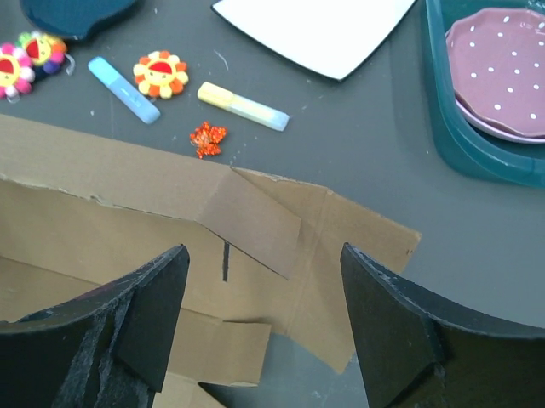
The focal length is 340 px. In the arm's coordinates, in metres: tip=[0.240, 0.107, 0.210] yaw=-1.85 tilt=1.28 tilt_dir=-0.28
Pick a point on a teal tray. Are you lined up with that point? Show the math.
Teal tray: at (481, 156)
Spot straight below the gripper: (267, 299)
Error right in the picture: about 0.197 m
Error up in the picture: about 0.122 m
Picture right, in the arm's axes = (cos(yaw), sin(yaw)) = (cos(-1.85), sin(-1.85)) = (-0.276, -0.961)
Picture up, in the arm's axes = (-sin(yaw), cos(yaw)) = (0.961, -0.276)
Move = error right * picture right + error up * picture up = 0.197 * (-0.276, -0.961) + 0.122 * (0.961, -0.276) = (0.063, -0.223) m
Target = tip + move = (0.240, 0.107) + (0.063, -0.223) = (0.303, -0.116) m
Length of the move = sqrt(0.063^2 + (-0.223)^2) = 0.232 m
Lined up (within 0.02 m)? 0.232 >= 0.02, so no
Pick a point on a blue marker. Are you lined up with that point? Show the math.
Blue marker: at (134, 101)
Spot straight below the gripper: (267, 299)
Error right in the picture: about -0.161 m
Error up in the picture: about 0.237 m
Picture right, in the arm's axes = (cos(yaw), sin(yaw)) = (cos(-1.85), sin(-1.85)) = (-0.276, -0.961)
Picture up, in the arm's axes = (-sin(yaw), cos(yaw)) = (0.961, -0.276)
Move = error right * picture right + error up * picture up = -0.161 * (-0.276, -0.961) + 0.237 * (0.961, -0.276) = (0.272, 0.089) m
Target = tip + move = (0.240, 0.107) + (0.272, 0.089) = (0.512, 0.196) m
Length of the move = sqrt(0.272^2 + 0.089^2) = 0.286 m
Lined up (within 0.02 m)? 0.286 >= 0.02, so no
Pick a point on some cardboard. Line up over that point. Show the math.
Cardboard: at (103, 233)
Spot straight below the gripper: (267, 299)
Error right in the picture: about -0.134 m
Error up in the picture: about 0.048 m
Picture right, in the arm's axes = (cos(yaw), sin(yaw)) = (cos(-1.85), sin(-1.85)) = (-0.276, -0.961)
Picture up, in the arm's axes = (-sin(yaw), cos(yaw)) = (0.961, -0.276)
Move = error right * picture right + error up * picture up = -0.134 * (-0.276, -0.961) + 0.048 * (0.961, -0.276) = (0.083, 0.116) m
Target = tip + move = (0.240, 0.107) + (0.083, 0.116) = (0.323, 0.223) m
Length of the move = sqrt(0.083^2 + 0.116^2) = 0.143 m
Lined up to begin with (within 0.02 m)? 0.143 >= 0.02, so no
